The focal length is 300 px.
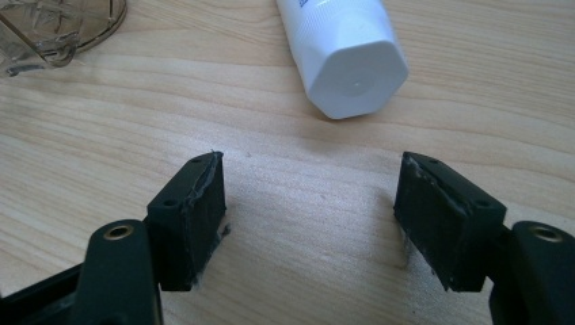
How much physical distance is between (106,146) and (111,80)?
0.04 m

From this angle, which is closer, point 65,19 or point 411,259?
point 411,259

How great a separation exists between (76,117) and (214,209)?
0.295 ft

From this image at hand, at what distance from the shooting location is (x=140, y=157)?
118 millimetres

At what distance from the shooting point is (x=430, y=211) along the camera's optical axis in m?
0.07

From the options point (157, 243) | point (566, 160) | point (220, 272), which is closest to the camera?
point (157, 243)

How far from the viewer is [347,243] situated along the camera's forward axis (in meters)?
0.10

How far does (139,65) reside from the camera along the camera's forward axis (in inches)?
5.58

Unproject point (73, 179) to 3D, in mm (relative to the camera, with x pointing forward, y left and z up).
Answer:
(114, 83, -7)

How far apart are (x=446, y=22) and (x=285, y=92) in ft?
0.33

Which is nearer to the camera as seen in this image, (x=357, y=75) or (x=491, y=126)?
(x=357, y=75)

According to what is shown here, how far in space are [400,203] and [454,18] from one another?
12.3cm

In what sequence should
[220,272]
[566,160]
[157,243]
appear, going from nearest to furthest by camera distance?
[157,243], [220,272], [566,160]

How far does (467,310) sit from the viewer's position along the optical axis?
9.3 centimetres

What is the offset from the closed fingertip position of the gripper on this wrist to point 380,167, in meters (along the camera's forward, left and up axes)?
(0.005, -0.028, 0.005)

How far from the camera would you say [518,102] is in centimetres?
13.2

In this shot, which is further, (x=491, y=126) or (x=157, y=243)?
(x=491, y=126)

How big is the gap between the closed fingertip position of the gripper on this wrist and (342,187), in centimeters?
1.3

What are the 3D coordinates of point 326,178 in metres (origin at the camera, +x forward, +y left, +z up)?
(0.115, -0.015, -0.006)

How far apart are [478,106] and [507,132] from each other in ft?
0.05

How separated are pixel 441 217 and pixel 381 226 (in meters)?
0.04

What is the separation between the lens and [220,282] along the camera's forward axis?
97 millimetres

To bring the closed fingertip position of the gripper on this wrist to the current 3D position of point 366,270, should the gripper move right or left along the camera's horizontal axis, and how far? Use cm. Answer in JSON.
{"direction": "right", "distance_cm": 1.8}

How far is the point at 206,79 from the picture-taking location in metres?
0.14

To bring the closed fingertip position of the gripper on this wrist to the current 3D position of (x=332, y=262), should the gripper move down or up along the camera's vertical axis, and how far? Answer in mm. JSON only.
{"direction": "down", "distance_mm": 27}

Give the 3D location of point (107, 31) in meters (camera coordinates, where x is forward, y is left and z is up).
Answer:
(0.147, 0.090, 0.066)

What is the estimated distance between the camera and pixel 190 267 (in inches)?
2.67
